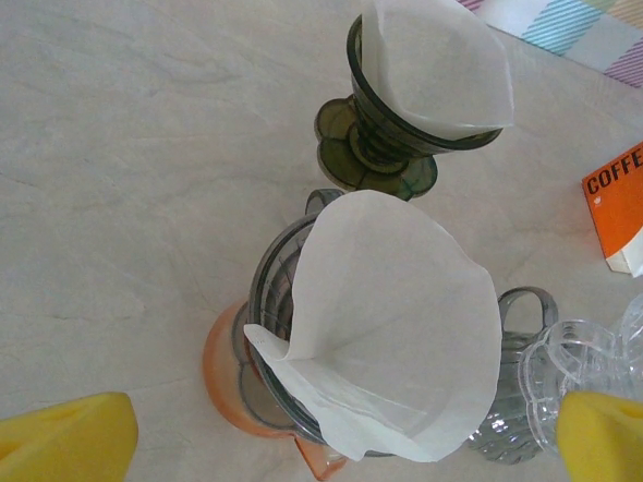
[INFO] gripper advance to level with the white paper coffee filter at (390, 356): 0.10 m
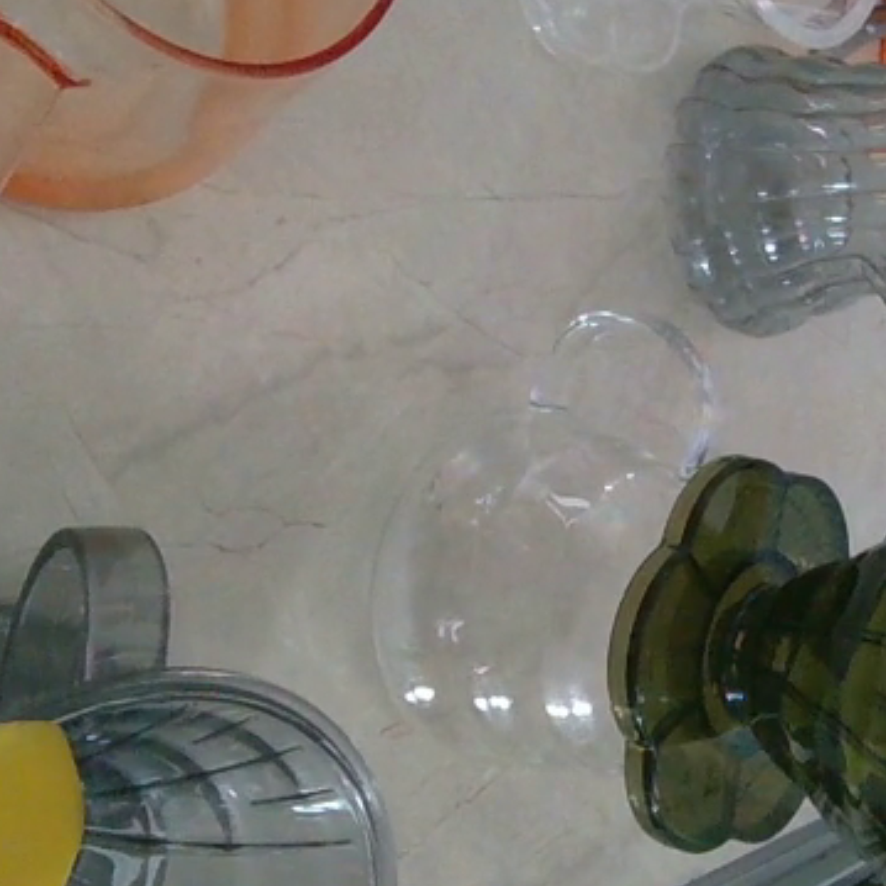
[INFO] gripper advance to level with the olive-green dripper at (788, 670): 0.08 m
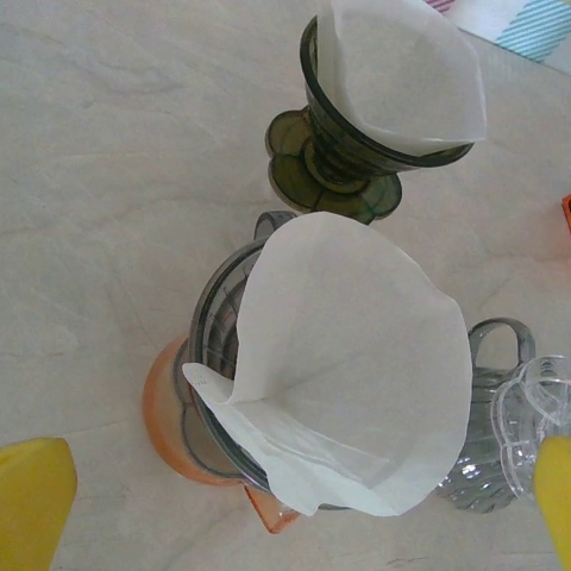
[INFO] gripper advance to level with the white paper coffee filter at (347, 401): 0.09 m
